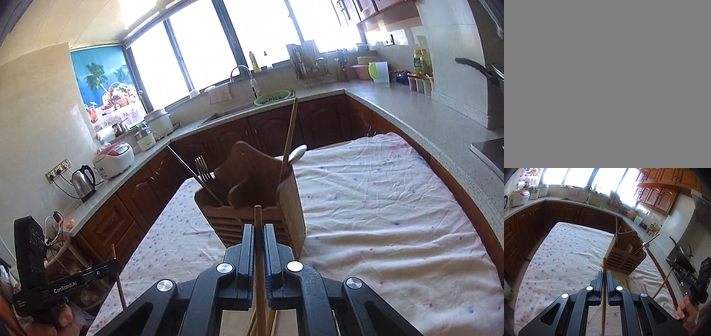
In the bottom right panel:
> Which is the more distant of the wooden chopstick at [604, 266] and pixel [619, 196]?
pixel [619, 196]
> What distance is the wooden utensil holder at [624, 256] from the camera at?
~29.7 centimetres
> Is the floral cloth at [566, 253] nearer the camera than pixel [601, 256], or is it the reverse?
the floral cloth at [566, 253]
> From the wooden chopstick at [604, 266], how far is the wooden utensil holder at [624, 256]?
~17.8 centimetres
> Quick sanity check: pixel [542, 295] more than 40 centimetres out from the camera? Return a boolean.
false
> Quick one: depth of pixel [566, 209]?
~106.0 centimetres
